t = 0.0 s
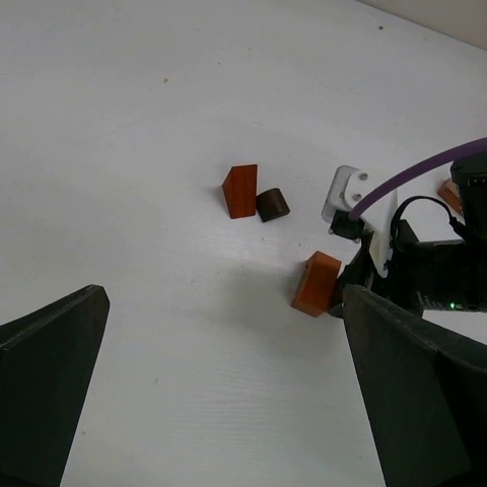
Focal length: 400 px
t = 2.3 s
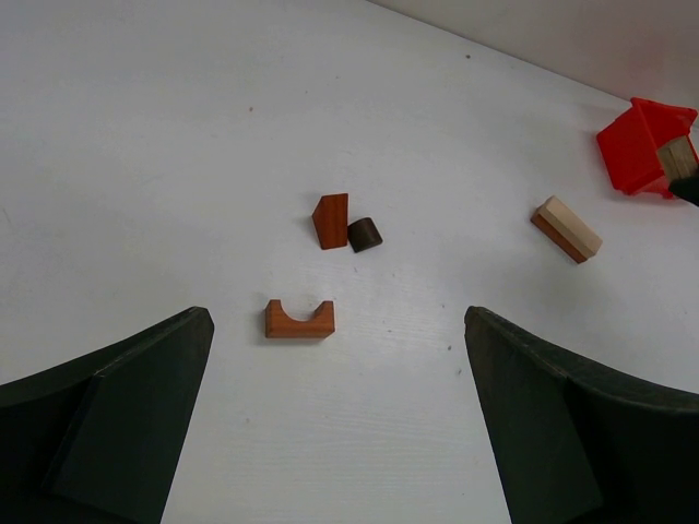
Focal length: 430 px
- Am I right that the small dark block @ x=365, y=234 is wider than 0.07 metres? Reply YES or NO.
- NO
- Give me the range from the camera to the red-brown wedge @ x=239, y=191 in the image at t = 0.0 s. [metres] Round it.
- About 0.41 metres.
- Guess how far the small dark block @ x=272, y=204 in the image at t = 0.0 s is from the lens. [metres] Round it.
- About 0.43 metres.
